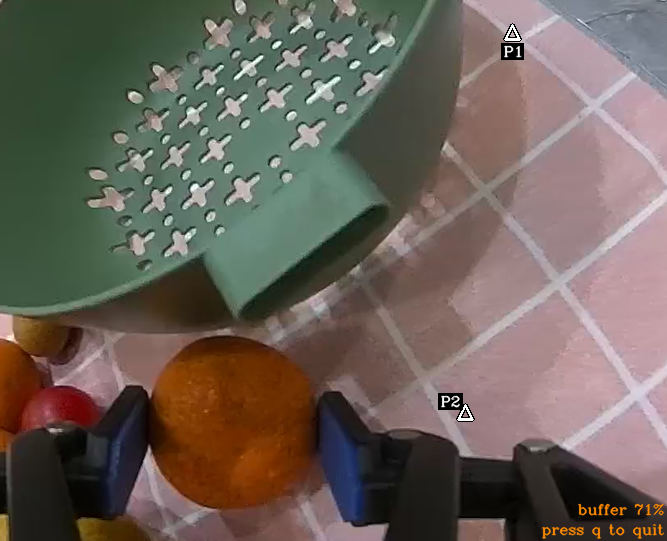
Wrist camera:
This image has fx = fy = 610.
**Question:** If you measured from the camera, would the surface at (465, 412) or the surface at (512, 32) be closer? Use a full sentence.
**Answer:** Between the surface at (465, 412) and the surface at (512, 32), the lens is nearest to the surface at (465, 412).

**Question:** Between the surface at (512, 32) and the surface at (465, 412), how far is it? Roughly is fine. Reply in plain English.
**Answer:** Straight-line distance, the surface at (465, 412) to the surface at (512, 32): 13 cm.

